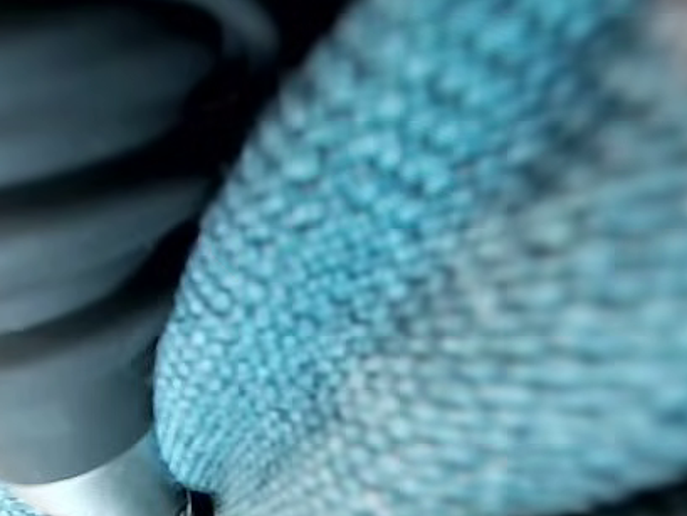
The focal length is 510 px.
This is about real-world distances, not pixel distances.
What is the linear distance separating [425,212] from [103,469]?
0.060m

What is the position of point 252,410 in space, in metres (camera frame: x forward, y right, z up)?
(0.058, -0.011, -0.018)

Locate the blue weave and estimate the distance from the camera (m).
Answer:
[511,291], 0.043 m

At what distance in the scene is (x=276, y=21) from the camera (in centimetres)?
4.7

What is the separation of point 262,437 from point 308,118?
3.7 cm

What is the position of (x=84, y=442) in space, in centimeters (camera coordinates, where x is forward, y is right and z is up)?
(6.6, -3.6, -2.6)

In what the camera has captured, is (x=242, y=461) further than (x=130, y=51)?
Yes

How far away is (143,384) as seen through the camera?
0.200 ft

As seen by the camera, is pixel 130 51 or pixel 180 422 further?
pixel 180 422

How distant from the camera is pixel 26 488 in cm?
6.9

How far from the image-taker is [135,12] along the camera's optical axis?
4.0 cm

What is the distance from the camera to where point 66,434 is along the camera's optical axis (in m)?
0.063

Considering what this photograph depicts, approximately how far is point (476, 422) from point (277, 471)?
0.091 ft

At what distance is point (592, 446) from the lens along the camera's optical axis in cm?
4.0

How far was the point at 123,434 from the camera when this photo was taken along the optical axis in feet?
0.221

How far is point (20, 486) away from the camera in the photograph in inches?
2.72

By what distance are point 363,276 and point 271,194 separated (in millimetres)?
12

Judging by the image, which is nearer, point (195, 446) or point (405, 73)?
point (405, 73)
